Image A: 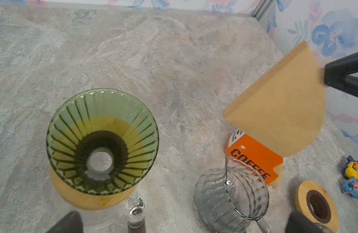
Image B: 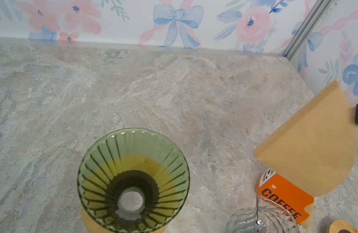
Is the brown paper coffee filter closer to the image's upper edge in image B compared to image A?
no
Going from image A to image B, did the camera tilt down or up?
up
